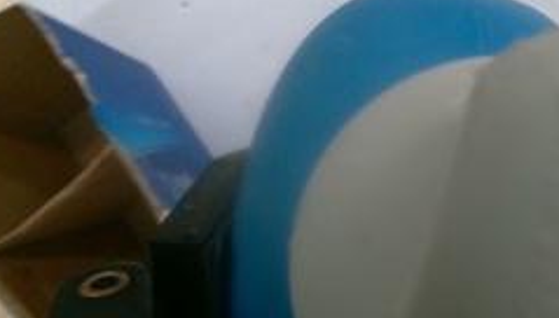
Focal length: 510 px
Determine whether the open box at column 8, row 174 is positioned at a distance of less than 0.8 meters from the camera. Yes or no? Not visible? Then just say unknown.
yes
